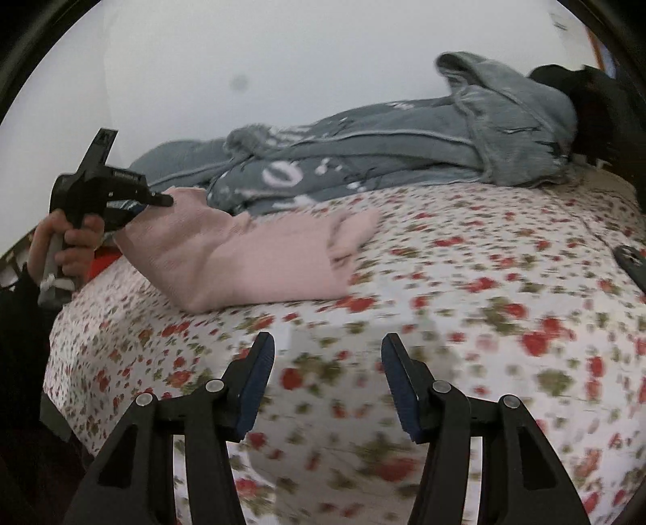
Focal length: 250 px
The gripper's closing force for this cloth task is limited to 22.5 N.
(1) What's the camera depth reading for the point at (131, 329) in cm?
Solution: 27.3
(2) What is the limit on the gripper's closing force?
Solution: The closing force is limited to 22.5 N.
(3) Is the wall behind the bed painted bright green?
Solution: No, the wall is white.
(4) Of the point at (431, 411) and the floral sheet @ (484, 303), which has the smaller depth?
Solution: point at (431, 411)
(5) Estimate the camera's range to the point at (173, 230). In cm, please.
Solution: 25.8
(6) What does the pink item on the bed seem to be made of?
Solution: Soft fabric
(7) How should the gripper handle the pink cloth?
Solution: Pinch a fold and lift gently
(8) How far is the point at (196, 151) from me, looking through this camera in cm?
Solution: 62.2
